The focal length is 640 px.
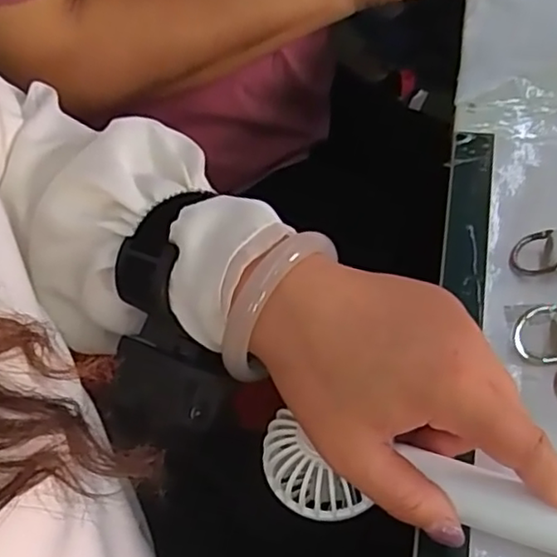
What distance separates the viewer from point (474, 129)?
422 millimetres

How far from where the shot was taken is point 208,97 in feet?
1.685

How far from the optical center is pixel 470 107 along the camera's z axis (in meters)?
0.436

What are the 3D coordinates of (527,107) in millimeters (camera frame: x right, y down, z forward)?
(169, -114, 429)

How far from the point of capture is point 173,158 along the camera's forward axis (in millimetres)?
324

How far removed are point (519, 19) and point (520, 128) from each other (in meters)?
0.128

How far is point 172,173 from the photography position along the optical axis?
0.319 metres

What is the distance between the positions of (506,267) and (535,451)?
144 millimetres

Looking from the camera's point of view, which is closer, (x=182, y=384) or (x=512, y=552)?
(x=512, y=552)

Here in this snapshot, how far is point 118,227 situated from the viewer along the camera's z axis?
298mm

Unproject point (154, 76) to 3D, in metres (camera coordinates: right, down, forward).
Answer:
(-0.080, -0.132, 0.453)

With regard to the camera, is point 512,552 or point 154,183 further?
point 154,183

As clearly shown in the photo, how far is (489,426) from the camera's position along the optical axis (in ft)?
0.733

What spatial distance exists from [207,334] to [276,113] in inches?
13.40

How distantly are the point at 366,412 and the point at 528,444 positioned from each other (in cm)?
6.2

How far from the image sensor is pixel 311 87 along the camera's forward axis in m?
0.606

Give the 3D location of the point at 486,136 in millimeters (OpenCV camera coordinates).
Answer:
(137, -92, 416)

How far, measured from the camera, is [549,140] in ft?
1.335

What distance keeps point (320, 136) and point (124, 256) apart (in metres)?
0.372

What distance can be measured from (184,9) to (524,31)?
247 millimetres
